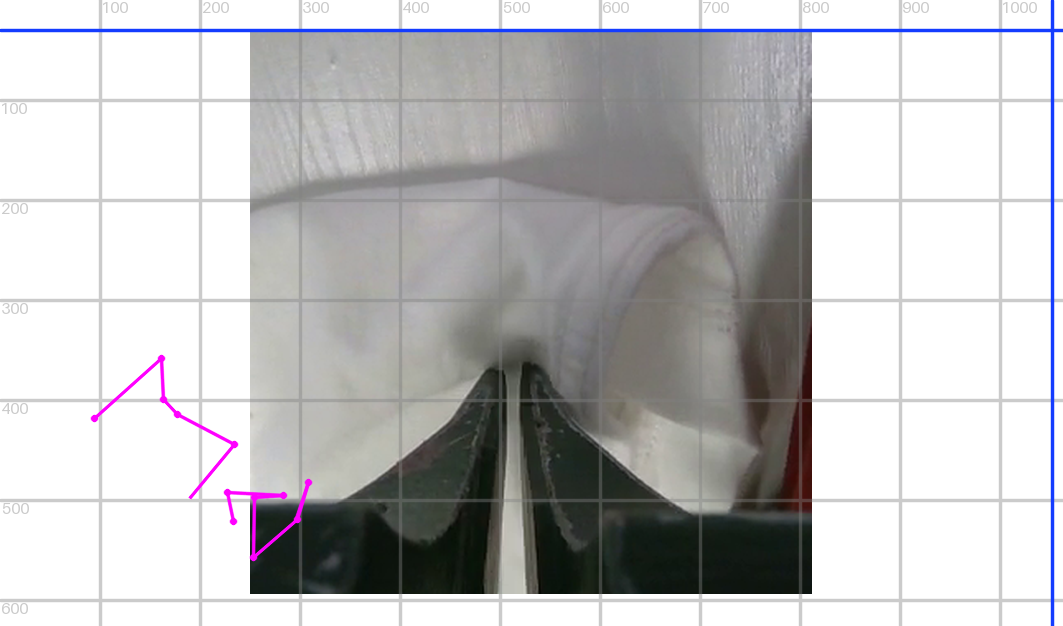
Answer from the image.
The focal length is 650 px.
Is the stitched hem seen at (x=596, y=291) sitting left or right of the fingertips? right
